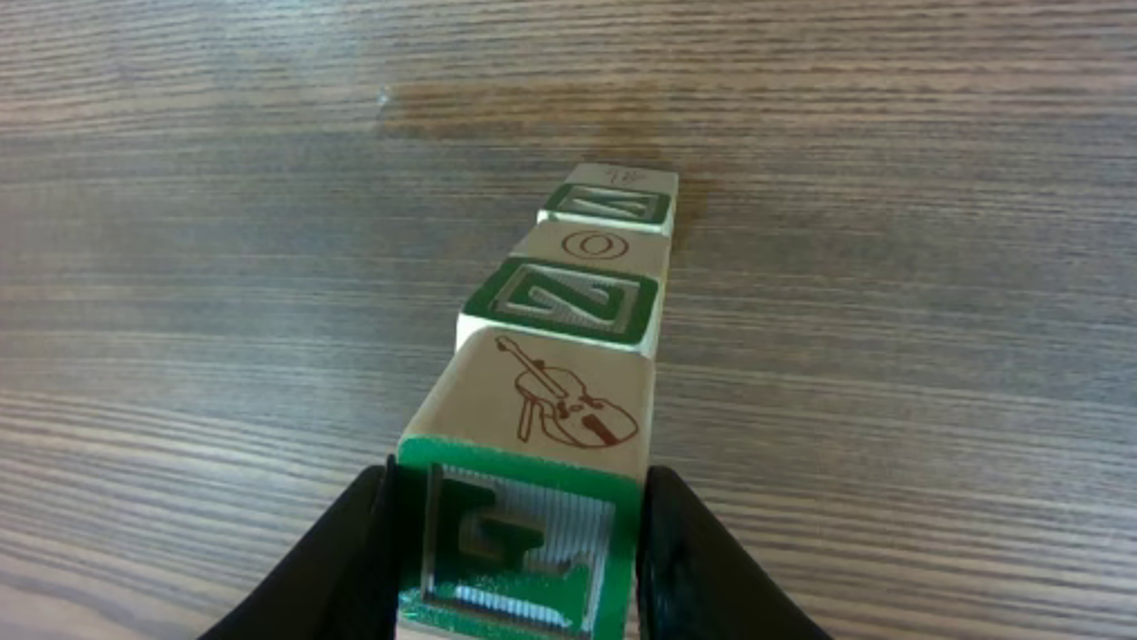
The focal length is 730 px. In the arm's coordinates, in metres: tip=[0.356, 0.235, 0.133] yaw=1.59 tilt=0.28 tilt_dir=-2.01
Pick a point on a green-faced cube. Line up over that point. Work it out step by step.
Green-faced cube: at (524, 437)
Spot straight below the gripper: (519, 501)
Error right in the picture ≈ 0.001 m
Error up in the picture ≈ 0.012 m
Picture right, in the arm's axes = (cos(yaw), sin(yaw)) = (cos(1.59), sin(1.59)) = (-0.019, 1.000)
Picture up, in the arm's axes = (-sin(yaw), cos(yaw)) = (-1.000, -0.019)
Move = error right × picture right + error up × picture up = 0.001 × (-0.019, 1.000) + 0.012 × (-1.000, -0.019) = (-0.012, 0.001) m
New position = tip + move = (0.356, 0.235) + (-0.012, 0.001) = (0.344, 0.236) m
Distance to move = √((-0.012)² + 0.001²) = 0.012 m
Lined up to begin with (within 0.02 m)? 0.012 < 0.02, so yes
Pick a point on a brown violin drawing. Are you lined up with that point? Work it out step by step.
Brown violin drawing: at (585, 424)
Spot straight below the gripper: (519, 501)
Error right in the picture ≈ 0.007 m
Error up in the picture ≈ 0.012 m
Picture right, in the arm's axes = (cos(yaw), sin(yaw)) = (cos(1.59), sin(1.59)) = (-0.019, 1.000)
Picture up, in the arm's axes = (-sin(yaw), cos(yaw)) = (-1.000, -0.019)
Move = error right × picture right + error up × picture up = 0.007 × (-0.019, 1.000) + 0.012 × (-1.000, -0.019) = (-0.012, 0.007) m
New position = tip + move = (0.356, 0.235) + (-0.012, 0.007) = (0.344, 0.242) m
Distance to move = √((-0.012)² + 0.007²) = 0.014 m
Lined up (within 0.02 m)? 0.014 < 0.02, so yes
